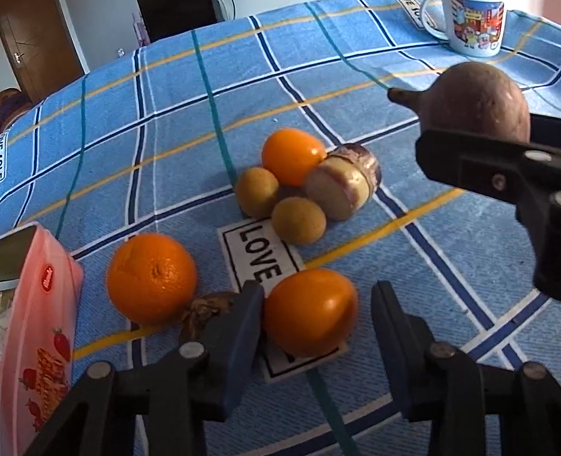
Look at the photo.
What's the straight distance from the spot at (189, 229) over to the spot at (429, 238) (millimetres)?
Approximately 139 mm
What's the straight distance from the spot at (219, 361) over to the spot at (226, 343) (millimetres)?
Approximately 8 mm
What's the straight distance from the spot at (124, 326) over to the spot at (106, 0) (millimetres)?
Approximately 3216 mm
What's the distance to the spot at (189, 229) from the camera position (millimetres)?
Approximately 192 mm
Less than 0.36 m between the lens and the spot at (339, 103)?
Yes
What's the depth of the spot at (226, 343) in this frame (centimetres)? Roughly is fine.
Approximately 9 cm
